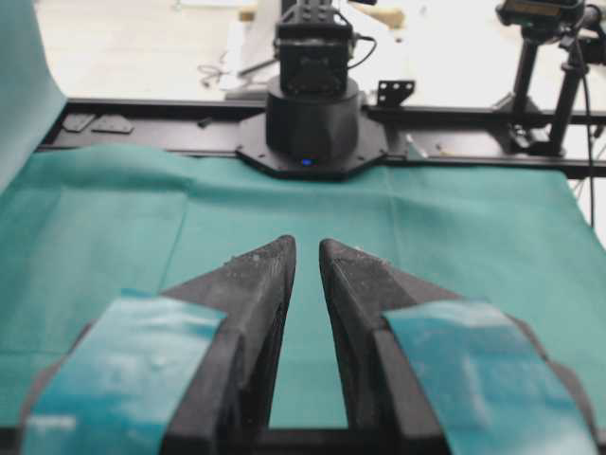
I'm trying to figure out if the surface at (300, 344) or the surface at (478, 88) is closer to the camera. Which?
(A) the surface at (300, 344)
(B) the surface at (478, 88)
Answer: A
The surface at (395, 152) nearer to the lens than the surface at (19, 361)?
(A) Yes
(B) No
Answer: B
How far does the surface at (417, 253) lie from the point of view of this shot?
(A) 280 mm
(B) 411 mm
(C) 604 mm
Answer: C
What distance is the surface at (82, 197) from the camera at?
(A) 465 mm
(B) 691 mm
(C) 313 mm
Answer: B
